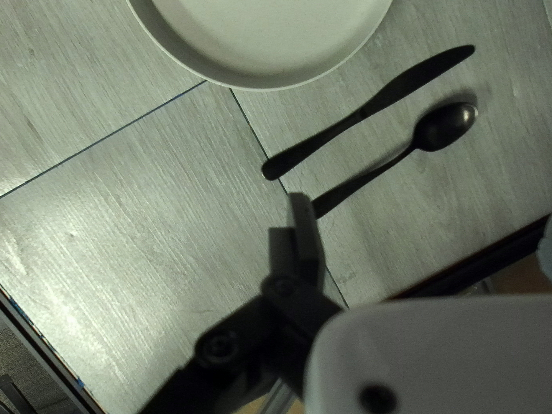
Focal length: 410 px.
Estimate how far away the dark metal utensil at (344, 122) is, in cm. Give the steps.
Real span ~ 23.6 cm
Edge pixels: (263, 174), (466, 45)
Span in the image = sqrt((466 - 263)**2 + (174 - 45)**2) = 241 px
Depth = focal length * real span / span in the image = 410 * 23.6 / 241 = 40.1 cm
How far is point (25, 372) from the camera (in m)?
1.413
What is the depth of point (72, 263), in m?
0.431
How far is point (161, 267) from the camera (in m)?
0.441
